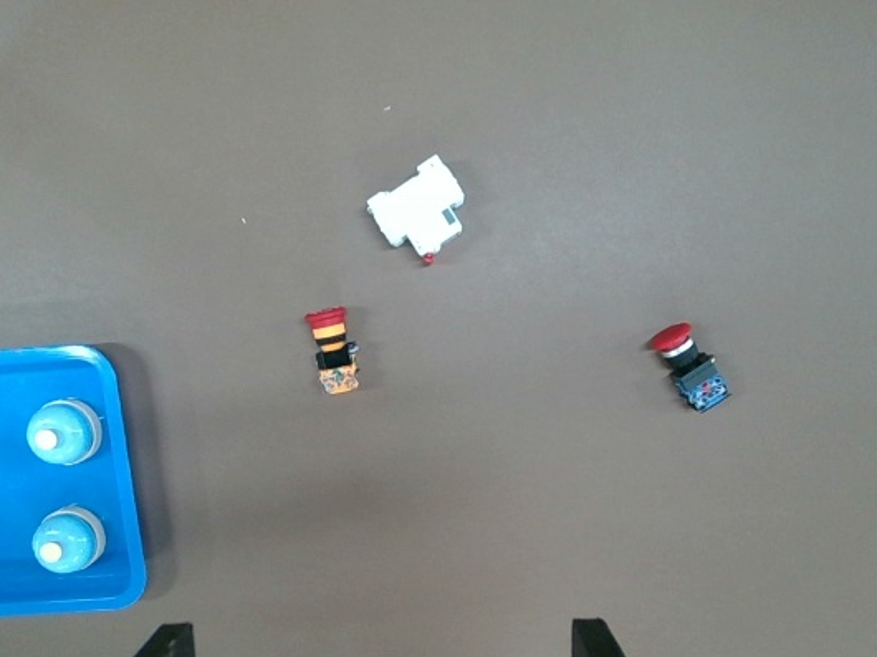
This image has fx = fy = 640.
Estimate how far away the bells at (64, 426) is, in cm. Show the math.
Actual span ≈ 6.1 cm
Opposite edges: (64, 401), (64, 465)
Span in the image = 465 − 401 = 64 px
Distance from the camera = focal length × actual span ÷ span in the image = 640 × 6.1 ÷ 64 = 61.0 cm
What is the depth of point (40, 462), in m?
0.638
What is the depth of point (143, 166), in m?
0.592
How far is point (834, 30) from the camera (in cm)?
55.0
